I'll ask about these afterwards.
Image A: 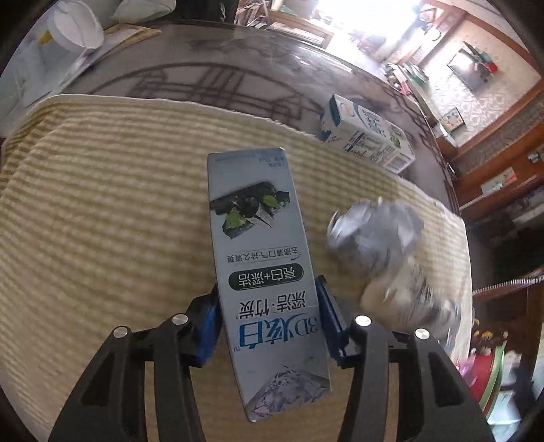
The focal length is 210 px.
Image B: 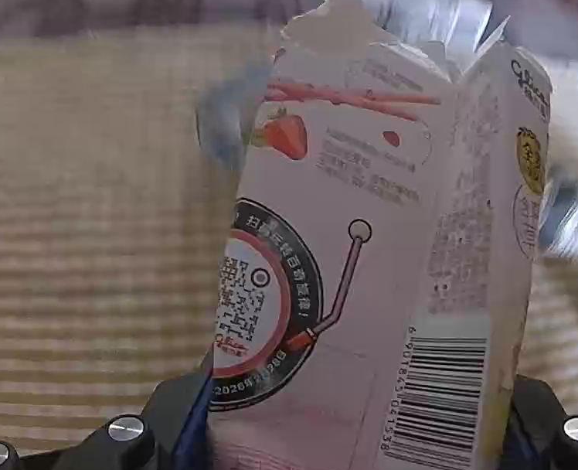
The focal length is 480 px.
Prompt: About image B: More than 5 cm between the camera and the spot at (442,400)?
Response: yes

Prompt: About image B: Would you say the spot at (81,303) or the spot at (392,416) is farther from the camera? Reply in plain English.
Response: Checking the spot at (81,303) against the spot at (392,416), the farther from the camera turns out to be the spot at (81,303).

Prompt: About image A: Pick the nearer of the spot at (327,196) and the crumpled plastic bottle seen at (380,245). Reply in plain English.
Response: Comparing the spot at (327,196) and the crumpled plastic bottle seen at (380,245), the smaller distance from the camera belongs to the crumpled plastic bottle seen at (380,245).

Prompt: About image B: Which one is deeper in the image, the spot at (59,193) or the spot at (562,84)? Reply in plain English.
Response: Of the spot at (562,84) and the spot at (59,193), the one sitting further away is the spot at (562,84).

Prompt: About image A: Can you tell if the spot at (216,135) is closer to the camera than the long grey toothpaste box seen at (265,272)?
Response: no

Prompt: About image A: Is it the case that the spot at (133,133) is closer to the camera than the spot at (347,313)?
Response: no

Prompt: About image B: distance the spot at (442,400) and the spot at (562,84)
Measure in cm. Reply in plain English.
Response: In the real scene, the spot at (442,400) and the spot at (562,84) are separated by 34.8 cm, point to point.

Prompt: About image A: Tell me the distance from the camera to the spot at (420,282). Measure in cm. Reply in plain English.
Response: The spot at (420,282) is at a depth of 14.7 cm.

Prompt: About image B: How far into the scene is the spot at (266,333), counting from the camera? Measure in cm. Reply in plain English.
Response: The spot at (266,333) has a depth from the camera of 9.1 cm.

